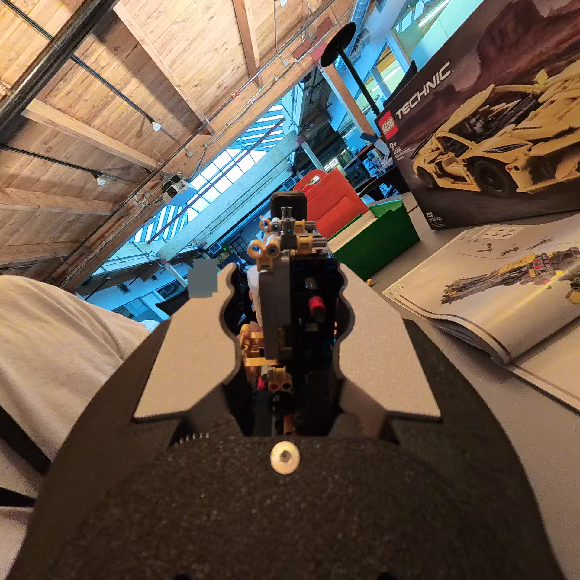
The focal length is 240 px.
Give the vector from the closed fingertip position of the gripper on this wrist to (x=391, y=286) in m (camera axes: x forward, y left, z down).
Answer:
(0.314, -0.195, 0.008)

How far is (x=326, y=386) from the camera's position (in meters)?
0.14

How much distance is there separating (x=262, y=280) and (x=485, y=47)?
0.39 m

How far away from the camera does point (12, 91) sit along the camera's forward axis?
1.95 m

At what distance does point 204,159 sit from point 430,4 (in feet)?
14.72

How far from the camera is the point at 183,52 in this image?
3057 mm

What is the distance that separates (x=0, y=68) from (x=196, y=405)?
11.807 ft

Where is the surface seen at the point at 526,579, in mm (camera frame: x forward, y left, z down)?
(38, -37, 45)

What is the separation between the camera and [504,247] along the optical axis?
0.33m

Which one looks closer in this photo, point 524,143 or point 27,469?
point 27,469

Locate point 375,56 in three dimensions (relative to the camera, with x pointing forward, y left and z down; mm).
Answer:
(4791, -1680, -4588)

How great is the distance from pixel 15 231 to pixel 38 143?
1.50 meters

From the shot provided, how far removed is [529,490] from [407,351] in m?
0.04

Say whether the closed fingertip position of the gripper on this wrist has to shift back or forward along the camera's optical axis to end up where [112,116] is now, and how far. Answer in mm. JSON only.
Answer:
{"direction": "forward", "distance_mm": 3030}

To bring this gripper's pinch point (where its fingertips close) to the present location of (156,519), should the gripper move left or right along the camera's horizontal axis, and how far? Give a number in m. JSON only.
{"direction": "left", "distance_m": 0.022}

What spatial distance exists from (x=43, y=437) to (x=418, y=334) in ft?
1.17

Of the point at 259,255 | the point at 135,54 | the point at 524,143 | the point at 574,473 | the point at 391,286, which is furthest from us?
the point at 135,54

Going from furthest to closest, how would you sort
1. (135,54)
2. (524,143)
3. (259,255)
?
(135,54) > (524,143) > (259,255)

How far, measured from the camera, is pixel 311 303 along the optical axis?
0.395 ft

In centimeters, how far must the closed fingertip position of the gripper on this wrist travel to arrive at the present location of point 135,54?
407.3

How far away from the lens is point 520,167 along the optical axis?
1.054 feet

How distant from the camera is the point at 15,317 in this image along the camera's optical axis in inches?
11.57

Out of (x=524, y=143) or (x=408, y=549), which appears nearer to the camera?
(x=408, y=549)

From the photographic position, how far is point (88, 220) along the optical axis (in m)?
4.38

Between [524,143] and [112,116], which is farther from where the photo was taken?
[112,116]

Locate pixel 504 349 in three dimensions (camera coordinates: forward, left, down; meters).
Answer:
(0.202, -0.178, 0.050)

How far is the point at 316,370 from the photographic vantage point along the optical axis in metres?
0.14
